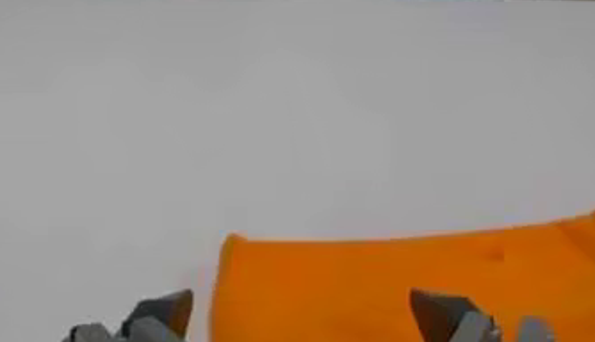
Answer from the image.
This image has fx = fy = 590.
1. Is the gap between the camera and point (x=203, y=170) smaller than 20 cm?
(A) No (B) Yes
A
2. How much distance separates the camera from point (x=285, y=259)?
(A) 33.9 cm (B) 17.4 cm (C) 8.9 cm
A
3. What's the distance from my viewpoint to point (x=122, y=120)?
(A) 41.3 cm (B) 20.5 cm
A
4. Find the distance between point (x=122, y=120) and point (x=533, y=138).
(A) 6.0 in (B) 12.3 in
B
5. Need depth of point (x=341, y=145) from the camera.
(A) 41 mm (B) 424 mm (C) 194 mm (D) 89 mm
B
